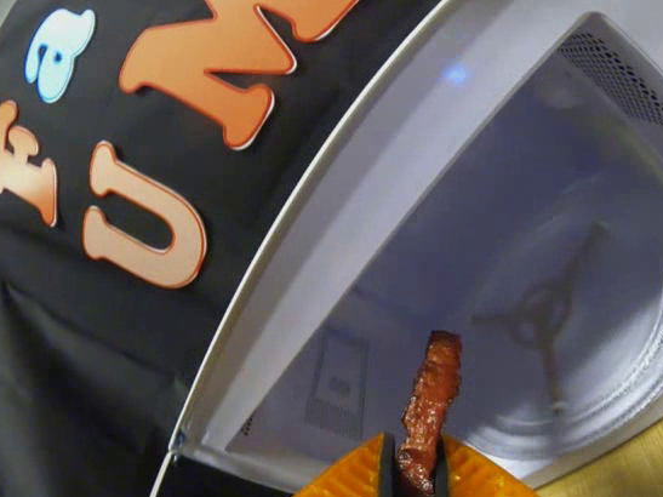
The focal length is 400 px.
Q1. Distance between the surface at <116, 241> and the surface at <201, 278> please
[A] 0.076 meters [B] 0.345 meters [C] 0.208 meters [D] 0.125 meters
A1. [C]

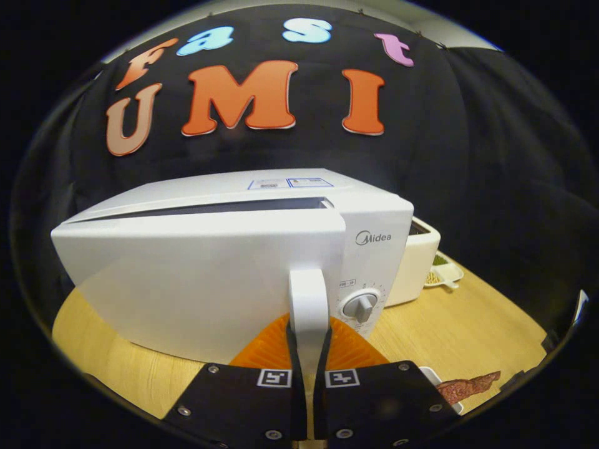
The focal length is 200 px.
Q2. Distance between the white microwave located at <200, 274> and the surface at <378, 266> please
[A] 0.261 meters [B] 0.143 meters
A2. [B]

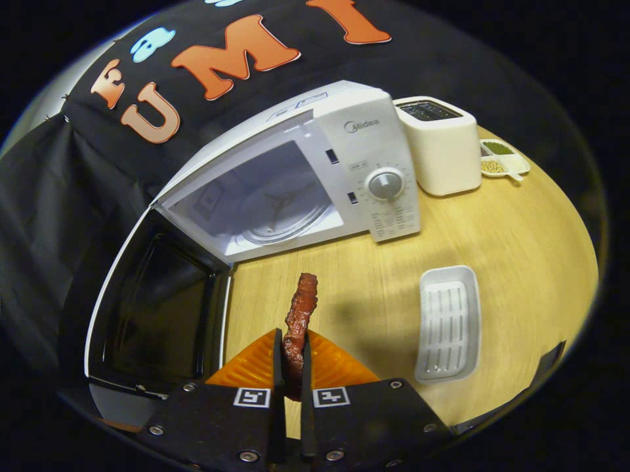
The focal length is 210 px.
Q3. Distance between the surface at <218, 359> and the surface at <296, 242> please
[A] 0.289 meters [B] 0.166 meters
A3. [A]

